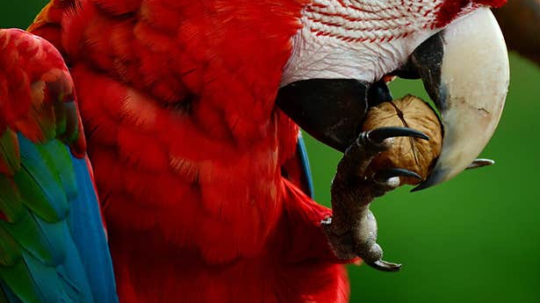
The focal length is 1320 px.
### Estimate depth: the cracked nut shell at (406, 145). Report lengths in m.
I'd say 0.563 m.

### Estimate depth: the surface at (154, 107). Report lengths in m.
I'd say 0.562 m.

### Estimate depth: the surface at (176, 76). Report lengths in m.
I'd say 0.557 m.

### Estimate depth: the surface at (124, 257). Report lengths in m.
I'd say 0.596 m.

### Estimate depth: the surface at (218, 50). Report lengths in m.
I'd say 0.553 m.

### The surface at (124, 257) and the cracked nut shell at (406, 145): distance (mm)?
Roughly 140 mm in a straight line.

